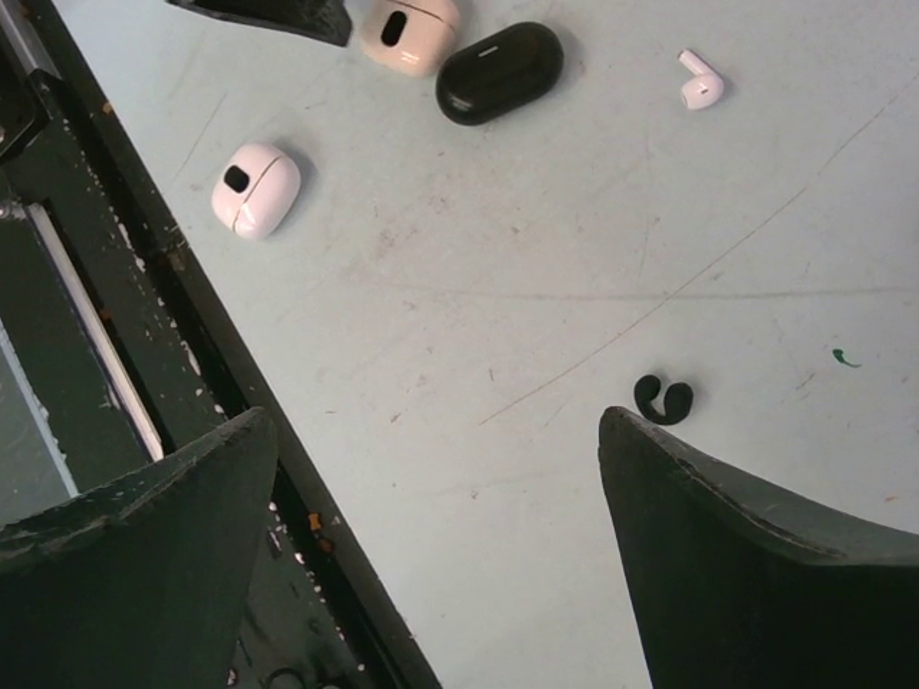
> Operator check: the white earbud at pixel (704, 86) left or right of TCP? Use a full sentence.
Aligning the TCP with the white earbud at pixel (704, 86) requires a shift to the right.
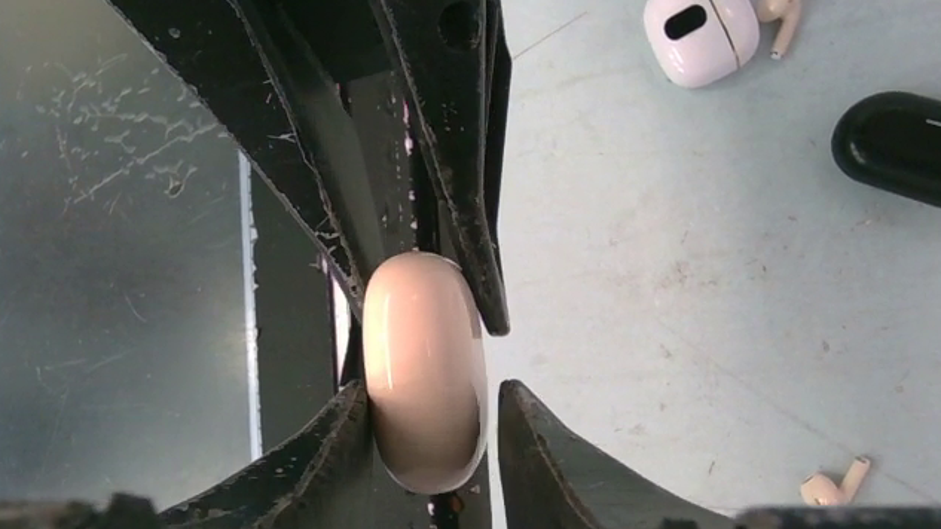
> Operator check: the white earbud at pixel (781, 2) left or right of TCP? Use a full sentence.
Aligning the TCP with the white earbud at pixel (781, 2) requires a shift to the right.
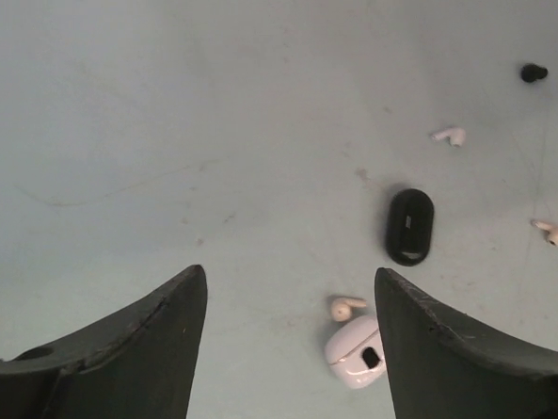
> Operator check: the white earbud at pixel (342, 306) left or right of TCP? Use a full sentence.
Aligning the TCP with the white earbud at pixel (342, 306) requires a shift to the right.
